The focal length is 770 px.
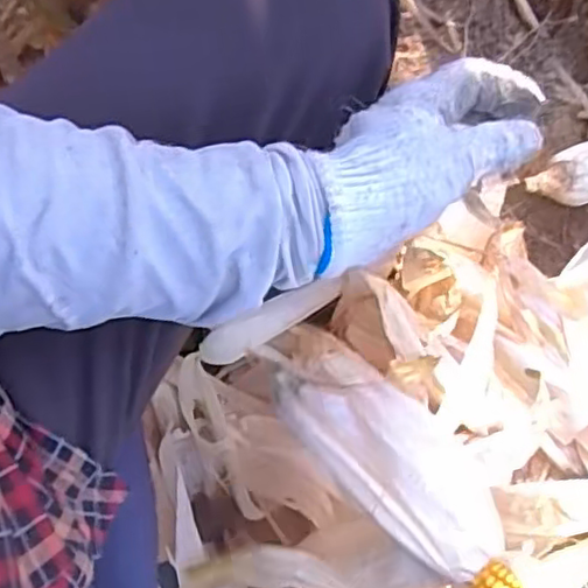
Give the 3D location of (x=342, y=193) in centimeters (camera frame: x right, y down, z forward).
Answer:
(2.4, -4.8, 37.4)

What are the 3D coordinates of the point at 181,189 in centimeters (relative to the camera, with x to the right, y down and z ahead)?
(-5.3, -4.9, 36.7)

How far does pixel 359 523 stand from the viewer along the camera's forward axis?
23.03 inches

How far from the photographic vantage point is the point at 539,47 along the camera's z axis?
35.15 inches

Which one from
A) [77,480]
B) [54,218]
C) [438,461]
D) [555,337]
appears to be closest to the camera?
[54,218]

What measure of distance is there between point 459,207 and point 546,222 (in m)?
0.23

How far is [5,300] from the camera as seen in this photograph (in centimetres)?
36.9

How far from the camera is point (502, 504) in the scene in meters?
0.55

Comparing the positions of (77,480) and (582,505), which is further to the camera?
(582,505)

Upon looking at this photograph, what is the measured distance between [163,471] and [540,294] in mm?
399

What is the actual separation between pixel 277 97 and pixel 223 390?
1.252 feet

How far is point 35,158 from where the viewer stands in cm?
35.5

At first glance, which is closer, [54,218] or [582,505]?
[54,218]

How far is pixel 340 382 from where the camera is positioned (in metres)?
0.55

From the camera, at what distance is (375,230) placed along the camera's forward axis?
0.39 meters

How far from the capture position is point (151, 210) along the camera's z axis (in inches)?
14.28

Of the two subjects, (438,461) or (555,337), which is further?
(555,337)

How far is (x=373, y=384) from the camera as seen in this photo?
552 mm

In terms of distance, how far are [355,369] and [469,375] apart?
0.17 meters

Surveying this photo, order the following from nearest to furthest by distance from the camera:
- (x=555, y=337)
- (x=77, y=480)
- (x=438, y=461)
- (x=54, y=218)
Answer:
(x=54, y=218) → (x=77, y=480) → (x=438, y=461) → (x=555, y=337)

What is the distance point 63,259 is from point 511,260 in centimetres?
49.5

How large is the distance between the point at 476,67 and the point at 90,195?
21.9 cm

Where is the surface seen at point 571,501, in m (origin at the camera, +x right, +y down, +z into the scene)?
(0.198, 0.148, 0.536)
